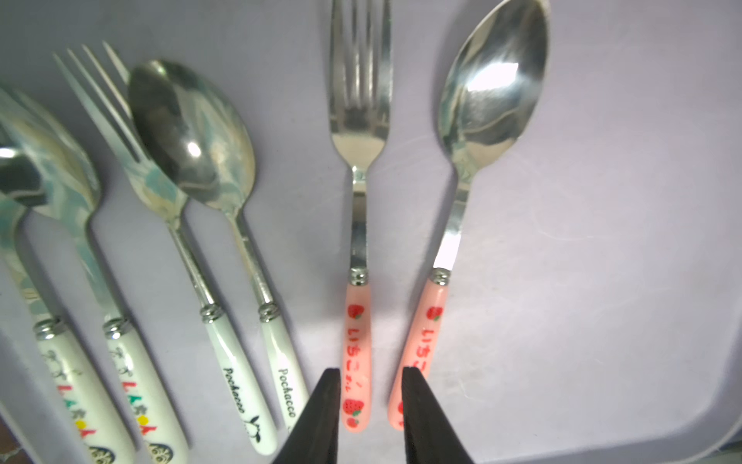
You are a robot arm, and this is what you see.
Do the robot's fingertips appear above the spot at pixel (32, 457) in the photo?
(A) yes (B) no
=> A
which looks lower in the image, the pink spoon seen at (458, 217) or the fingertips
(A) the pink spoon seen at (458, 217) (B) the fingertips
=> B
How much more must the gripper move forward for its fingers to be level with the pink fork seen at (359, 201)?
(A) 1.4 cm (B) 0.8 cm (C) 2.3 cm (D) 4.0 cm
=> D
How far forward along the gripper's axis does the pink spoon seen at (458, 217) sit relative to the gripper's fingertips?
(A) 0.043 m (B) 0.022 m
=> A
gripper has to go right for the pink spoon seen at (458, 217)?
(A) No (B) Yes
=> B
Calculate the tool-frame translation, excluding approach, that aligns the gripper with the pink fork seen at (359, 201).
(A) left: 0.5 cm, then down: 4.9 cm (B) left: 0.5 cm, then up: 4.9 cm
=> B
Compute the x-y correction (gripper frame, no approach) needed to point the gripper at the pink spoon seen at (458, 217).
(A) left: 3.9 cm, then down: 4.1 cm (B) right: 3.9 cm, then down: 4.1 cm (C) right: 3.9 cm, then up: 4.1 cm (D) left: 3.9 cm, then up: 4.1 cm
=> C
